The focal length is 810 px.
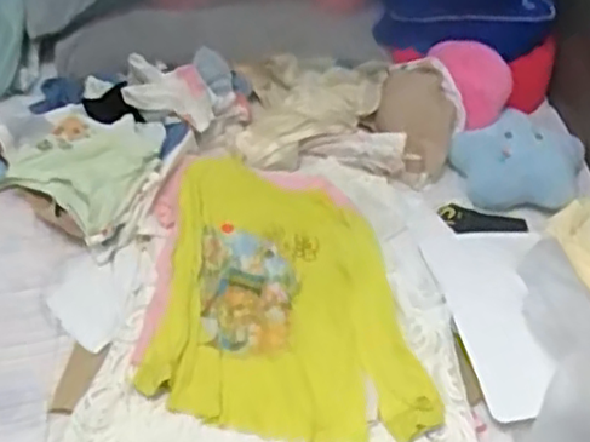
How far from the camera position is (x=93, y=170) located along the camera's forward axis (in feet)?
4.16

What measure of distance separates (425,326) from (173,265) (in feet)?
1.24

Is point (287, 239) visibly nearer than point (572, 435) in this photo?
No

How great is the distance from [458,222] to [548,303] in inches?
8.87

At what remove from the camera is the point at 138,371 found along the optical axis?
3.589 feet

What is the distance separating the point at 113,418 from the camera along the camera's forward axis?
1.05 meters

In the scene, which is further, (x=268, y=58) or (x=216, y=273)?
(x=268, y=58)

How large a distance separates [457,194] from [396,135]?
14.3 cm

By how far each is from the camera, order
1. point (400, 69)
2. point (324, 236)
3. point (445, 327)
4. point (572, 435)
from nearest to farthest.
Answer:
point (572, 435), point (445, 327), point (324, 236), point (400, 69)

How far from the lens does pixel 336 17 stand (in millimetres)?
1562

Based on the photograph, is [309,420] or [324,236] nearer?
[309,420]

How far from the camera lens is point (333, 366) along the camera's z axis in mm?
1127

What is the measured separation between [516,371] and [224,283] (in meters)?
0.42

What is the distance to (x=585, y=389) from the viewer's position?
1.10m

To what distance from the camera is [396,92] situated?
4.893ft

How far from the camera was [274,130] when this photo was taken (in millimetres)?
1459

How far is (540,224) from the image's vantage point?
4.647ft

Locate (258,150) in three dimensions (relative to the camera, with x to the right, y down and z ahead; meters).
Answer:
(-0.066, -0.122, 1.418)

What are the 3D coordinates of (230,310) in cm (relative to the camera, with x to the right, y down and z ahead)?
(-9.6, 13.2, 118.9)

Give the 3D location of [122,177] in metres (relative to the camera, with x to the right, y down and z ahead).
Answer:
(-0.271, -0.069, 1.251)

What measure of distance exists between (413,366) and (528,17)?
708 mm

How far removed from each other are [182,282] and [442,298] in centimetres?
38.3

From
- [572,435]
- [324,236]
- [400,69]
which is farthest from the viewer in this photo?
[400,69]
